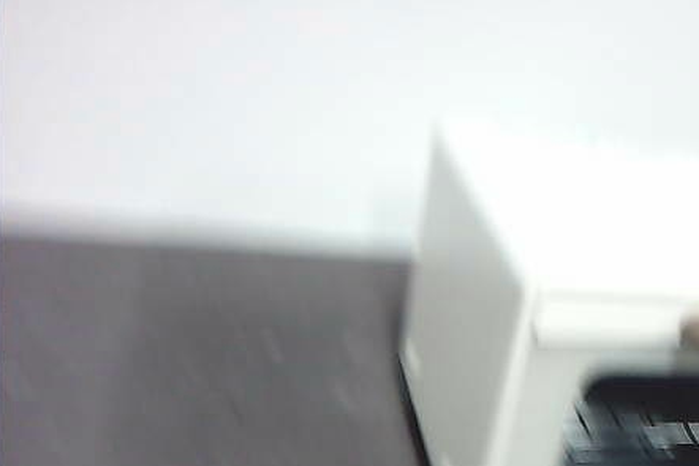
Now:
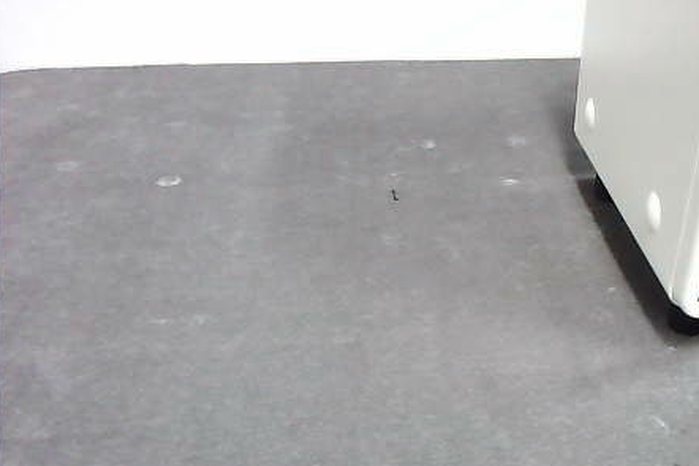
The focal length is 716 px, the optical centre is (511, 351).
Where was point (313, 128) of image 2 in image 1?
[163, 323]
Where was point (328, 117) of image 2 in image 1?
[179, 310]
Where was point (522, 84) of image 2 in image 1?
[367, 285]
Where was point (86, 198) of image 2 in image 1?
out of view
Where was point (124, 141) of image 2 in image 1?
out of view
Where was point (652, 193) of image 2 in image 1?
out of view
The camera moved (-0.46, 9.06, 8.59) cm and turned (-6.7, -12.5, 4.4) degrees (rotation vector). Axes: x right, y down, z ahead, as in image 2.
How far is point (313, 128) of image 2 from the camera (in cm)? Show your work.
In image 1: (163, 323)
Lens distortion: small
Without the rotation = (163, 323) rotated by (6.7, 12.5, -4.4) degrees = (334, 263)
Shift in y = 263 − 128 = 135 px
Pixels from centre = 263 − 351 = -88 px
Depth = (focal length × move down − pixels from centre × move ahead) / shift = (716 × 9.06 − (-88) × 8.59) / 135 = (6486.96 − (-755.92)) / 135 = 7242.88 / 135 = 53.7 cm
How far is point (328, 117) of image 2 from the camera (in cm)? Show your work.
In image 1: (179, 310)
Lens distortion: small
Without the rotation = (179, 310) rotated by (6.7, 12.5, -4.4) degrees = (346, 249)
Shift in y = 249 − 117 = 132 px
Pixels from centre = 249 − 351 = -102 px
Depth = (focal length × move down − pixels from centre × move ahead) / shift = (716 × 9.06 − (-102) × 8.59) / 132 = (6486.96 − (-876.18)) / 132 = 7363.14 / 132 = 55.8 cm
